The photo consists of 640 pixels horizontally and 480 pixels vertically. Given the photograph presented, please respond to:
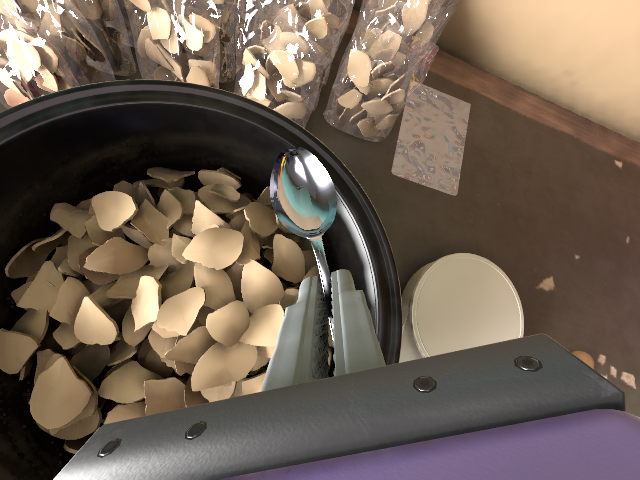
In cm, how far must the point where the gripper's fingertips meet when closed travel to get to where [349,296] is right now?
4.6

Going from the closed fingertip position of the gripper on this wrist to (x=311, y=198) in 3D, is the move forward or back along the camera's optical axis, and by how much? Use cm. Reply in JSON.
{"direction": "forward", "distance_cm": 2.2}

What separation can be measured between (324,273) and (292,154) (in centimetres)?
8.5

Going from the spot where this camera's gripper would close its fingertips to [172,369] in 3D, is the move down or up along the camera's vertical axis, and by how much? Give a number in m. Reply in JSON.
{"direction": "down", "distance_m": 0.077}

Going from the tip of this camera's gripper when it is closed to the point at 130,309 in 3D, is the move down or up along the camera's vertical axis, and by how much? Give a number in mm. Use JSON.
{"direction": "down", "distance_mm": 24}

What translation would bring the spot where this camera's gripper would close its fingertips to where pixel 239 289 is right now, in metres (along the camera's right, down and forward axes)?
(-0.072, 0.009, 0.064)

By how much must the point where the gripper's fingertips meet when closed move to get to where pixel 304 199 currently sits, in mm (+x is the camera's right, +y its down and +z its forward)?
(-16, -59, 21)

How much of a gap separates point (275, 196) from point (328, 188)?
0.036m

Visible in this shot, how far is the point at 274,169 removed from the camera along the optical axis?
19.7 centimetres

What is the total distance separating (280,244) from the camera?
252 mm

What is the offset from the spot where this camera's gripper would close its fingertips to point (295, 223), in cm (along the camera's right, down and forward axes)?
(-2.2, -4.2, 1.2)

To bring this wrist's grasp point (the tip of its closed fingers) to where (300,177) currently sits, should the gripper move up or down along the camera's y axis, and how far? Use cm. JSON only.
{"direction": "up", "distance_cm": 7.5}

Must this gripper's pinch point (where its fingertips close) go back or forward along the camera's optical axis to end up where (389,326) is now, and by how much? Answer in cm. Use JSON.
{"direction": "forward", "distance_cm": 5.1}

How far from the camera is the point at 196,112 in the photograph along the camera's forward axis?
23.1 cm

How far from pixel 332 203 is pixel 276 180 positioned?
4.0 centimetres

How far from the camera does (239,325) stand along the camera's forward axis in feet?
0.736

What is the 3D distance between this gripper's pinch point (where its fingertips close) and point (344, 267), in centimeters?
9.0

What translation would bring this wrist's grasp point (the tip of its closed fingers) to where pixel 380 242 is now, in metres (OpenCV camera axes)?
(0.043, -0.029, 0.060)

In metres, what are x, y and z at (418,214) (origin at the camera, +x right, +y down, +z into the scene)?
(0.128, -0.033, 0.390)

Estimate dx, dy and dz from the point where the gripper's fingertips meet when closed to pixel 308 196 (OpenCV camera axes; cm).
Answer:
(-1.4, -6.1, 2.2)
